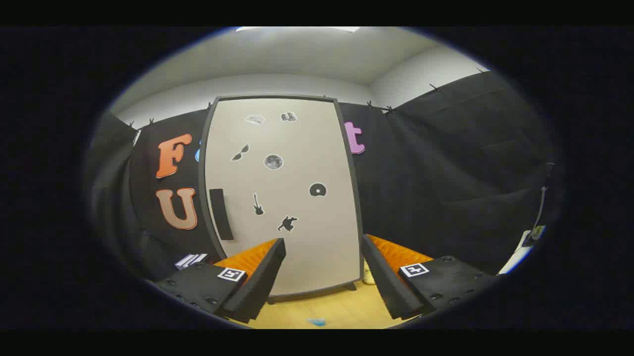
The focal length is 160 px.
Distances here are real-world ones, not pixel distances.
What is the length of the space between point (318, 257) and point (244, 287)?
1.169 ft

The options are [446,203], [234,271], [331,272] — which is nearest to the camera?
[234,271]

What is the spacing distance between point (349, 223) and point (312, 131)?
11.98 inches

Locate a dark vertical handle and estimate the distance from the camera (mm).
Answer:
(221, 213), 280 mm

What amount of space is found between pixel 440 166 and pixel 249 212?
1119 mm

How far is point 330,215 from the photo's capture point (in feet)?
1.327

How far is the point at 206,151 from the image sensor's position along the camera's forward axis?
304mm

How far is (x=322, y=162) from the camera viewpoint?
1.354 feet

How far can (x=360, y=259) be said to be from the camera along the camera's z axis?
0.427 m

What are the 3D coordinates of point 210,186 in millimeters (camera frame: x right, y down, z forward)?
(-244, 6, 300)

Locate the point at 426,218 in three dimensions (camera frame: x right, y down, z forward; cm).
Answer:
(75.1, 28.1, 95.8)

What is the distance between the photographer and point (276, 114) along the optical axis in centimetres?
38.2

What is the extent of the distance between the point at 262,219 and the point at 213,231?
122 mm

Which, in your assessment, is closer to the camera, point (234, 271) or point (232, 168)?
point (234, 271)

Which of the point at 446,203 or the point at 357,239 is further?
the point at 446,203

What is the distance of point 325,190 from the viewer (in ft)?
1.335

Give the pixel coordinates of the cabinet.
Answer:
(282, 198)

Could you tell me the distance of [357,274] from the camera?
1.387 ft

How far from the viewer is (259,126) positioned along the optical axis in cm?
36.1
